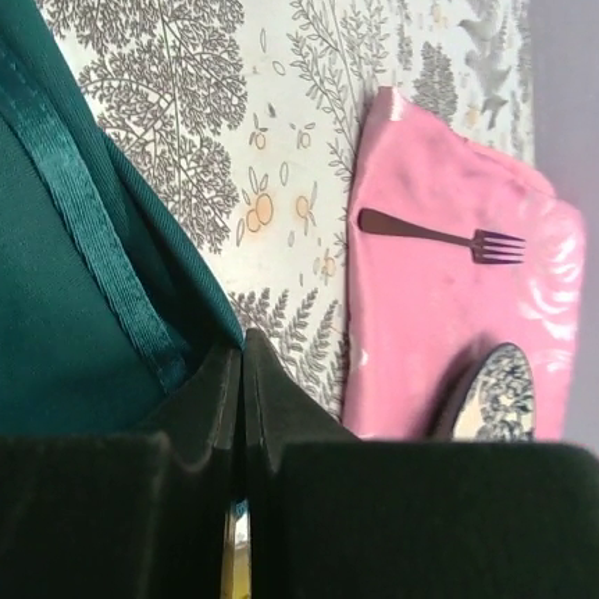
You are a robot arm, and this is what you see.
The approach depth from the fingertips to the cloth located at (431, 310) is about 10 centimeters.
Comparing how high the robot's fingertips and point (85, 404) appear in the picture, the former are higher.
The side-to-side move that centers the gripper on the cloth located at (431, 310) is 11 centimeters right.
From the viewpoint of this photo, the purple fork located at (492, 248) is 39 centimeters away.
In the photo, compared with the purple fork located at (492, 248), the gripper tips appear lower.
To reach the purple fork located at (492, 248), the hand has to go right.
